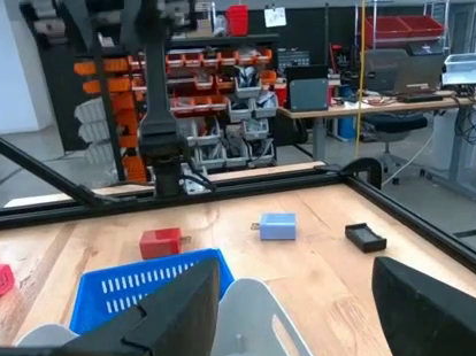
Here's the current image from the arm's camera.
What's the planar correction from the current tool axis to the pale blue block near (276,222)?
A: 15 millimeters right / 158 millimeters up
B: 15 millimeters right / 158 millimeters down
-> B
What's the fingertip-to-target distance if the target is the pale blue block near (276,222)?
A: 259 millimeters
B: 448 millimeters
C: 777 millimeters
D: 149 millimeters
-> B
